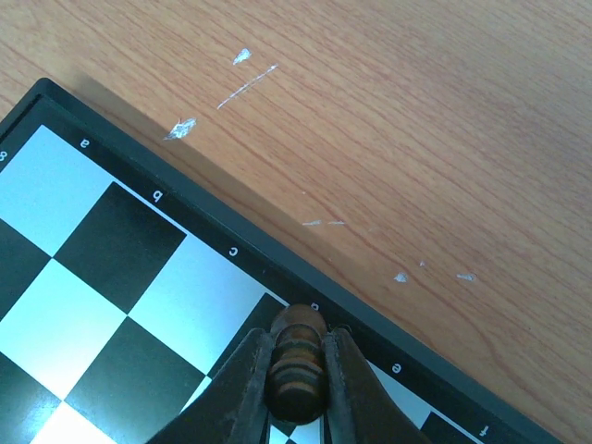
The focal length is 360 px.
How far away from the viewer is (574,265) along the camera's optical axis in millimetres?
134

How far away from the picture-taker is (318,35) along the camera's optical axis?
14.6 cm

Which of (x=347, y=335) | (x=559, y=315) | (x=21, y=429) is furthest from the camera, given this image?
(x=559, y=315)

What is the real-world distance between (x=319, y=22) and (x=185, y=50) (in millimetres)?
56

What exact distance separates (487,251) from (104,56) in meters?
0.168

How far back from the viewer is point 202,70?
14.4 cm

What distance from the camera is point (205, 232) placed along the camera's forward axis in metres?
0.118

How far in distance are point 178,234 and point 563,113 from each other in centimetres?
15.5

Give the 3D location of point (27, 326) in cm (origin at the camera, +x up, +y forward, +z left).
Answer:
(-3.3, 11.4, 8.5)

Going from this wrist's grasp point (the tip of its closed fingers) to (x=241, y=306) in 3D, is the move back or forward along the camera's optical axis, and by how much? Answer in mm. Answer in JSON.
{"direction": "forward", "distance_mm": 20}

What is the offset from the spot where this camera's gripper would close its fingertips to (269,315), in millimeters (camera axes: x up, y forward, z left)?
(4, 19, 10)

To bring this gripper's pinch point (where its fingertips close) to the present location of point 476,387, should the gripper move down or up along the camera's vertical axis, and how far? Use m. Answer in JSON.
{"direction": "down", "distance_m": 0.018}

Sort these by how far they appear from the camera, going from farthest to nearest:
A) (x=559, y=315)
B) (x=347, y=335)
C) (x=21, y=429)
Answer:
(x=559, y=315), (x=21, y=429), (x=347, y=335)

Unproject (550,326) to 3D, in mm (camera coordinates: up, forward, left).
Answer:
(-39, 131, -93)

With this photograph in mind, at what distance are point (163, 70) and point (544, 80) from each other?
0.153m

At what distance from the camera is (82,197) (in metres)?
0.120

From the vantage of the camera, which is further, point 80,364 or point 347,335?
point 80,364

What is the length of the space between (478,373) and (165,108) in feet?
0.503

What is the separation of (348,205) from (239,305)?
0.054 m

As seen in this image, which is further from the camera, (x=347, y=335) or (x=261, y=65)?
(x=261, y=65)

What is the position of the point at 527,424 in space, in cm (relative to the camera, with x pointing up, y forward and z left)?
(-6.3, 11.1, -7.2)

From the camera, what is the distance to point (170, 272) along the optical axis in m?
0.116

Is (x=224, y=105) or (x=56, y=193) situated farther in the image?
(x=224, y=105)

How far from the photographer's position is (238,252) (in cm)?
11.8

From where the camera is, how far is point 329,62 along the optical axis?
0.145m

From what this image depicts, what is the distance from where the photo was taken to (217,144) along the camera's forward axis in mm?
140

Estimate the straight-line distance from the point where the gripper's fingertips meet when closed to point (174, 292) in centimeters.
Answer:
4.6
